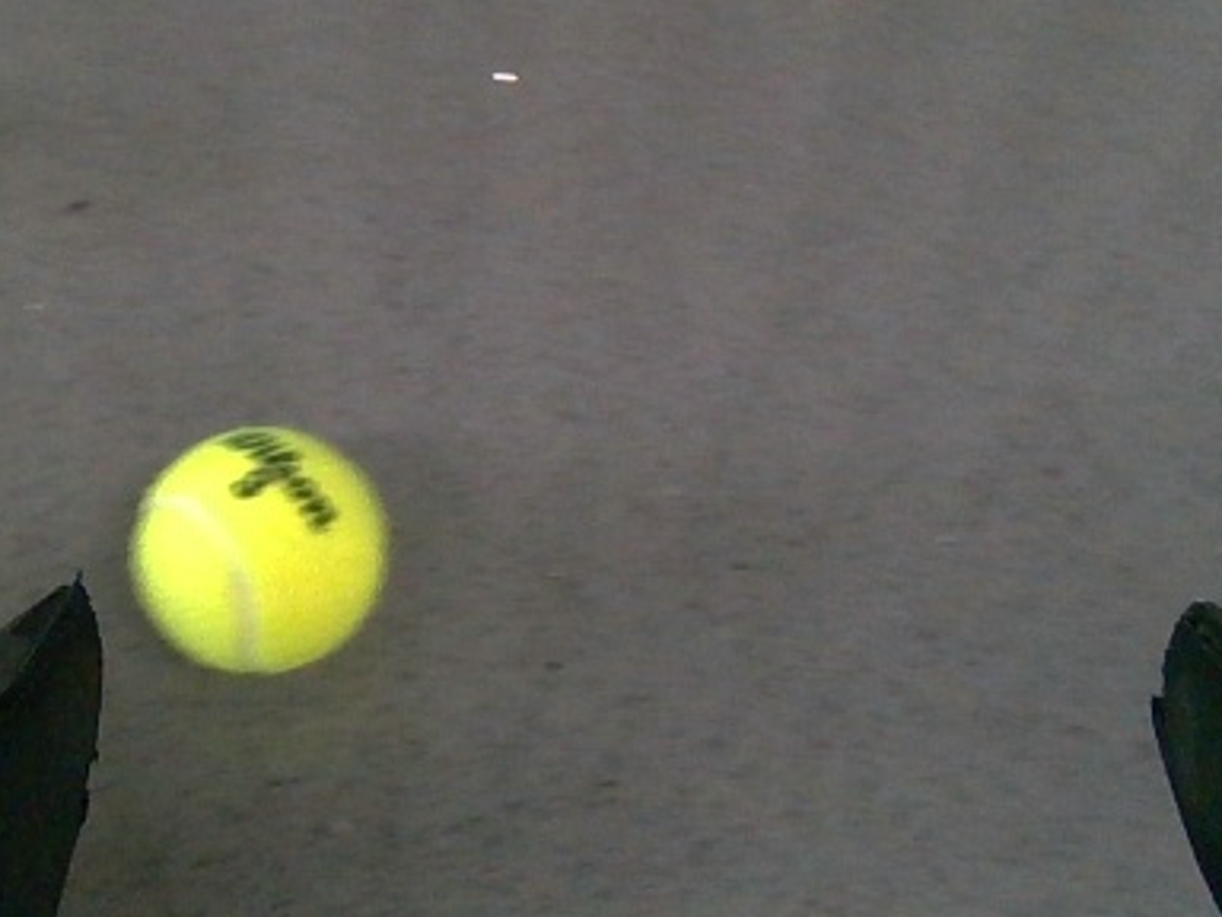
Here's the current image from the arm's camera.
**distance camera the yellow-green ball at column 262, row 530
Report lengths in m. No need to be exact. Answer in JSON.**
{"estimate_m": 0.31}

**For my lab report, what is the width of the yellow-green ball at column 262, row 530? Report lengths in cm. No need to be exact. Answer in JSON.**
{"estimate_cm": 7}

